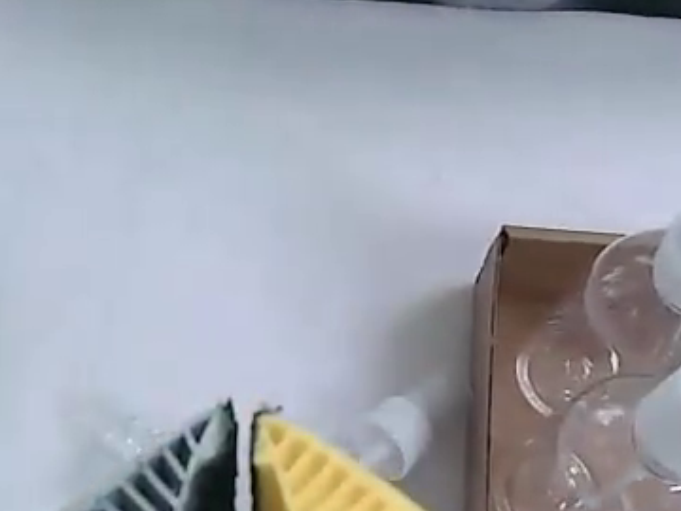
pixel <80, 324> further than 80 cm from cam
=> No.
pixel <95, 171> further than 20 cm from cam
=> Yes.
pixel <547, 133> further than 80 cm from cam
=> No.
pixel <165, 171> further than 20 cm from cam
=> Yes.
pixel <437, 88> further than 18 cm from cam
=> Yes.
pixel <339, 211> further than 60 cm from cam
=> No.
